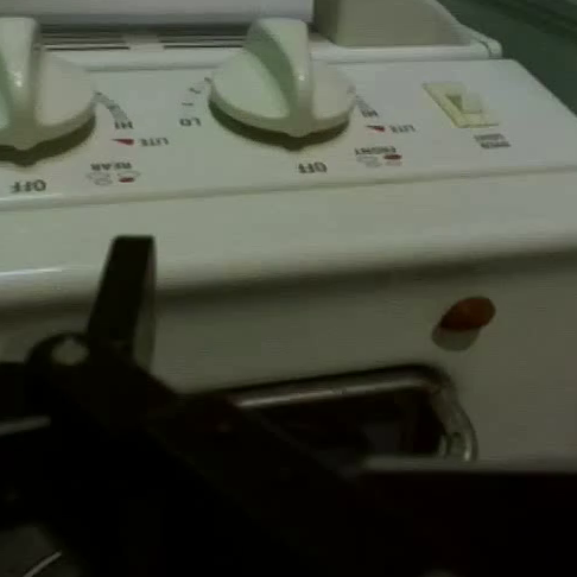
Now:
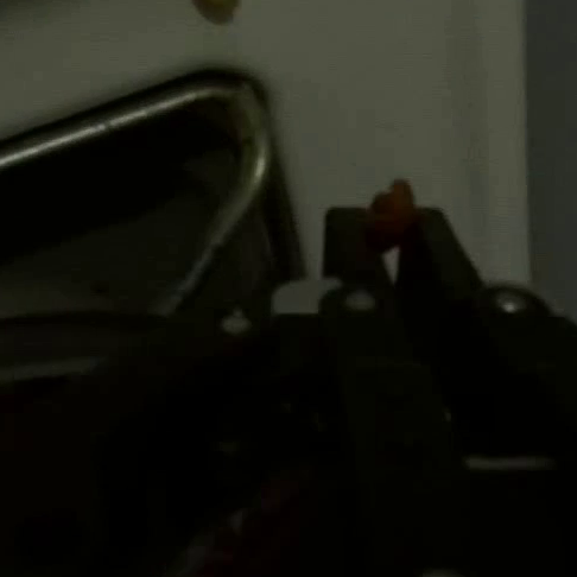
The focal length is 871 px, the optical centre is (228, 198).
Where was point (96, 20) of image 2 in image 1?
[373, 316]
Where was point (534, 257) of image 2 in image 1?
out of view
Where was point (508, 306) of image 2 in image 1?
on the gripper
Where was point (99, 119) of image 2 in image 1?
[340, 384]
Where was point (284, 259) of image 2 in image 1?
hidden
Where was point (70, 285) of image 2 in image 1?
hidden
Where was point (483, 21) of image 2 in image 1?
out of view
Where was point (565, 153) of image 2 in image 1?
out of view
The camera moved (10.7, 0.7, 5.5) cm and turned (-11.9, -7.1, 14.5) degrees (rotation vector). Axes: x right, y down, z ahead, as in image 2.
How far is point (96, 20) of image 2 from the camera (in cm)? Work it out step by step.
Same point in image 1: (373, 316)
Lens distortion: small
Corrected for the turn = (373, 316) rotated by (11.9, 7.1, -14.5) degrees = (488, 82)
Parallax in x = 488 - 96 = 392 px
Pixels from centre = 488 - 228 = 260 px
Depth = (focal length * move right - pixels from centre * move ahead) / parallax = (871 * 10.7 - 260 * 5.5) / 392 = (9319.7 - 1430) / 392 = 7889.7 / 392 = 20.1 cm
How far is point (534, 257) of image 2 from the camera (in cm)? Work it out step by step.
Same point in image 1: out of view, so can't triangulate
Depth ≈ 30.3 cm
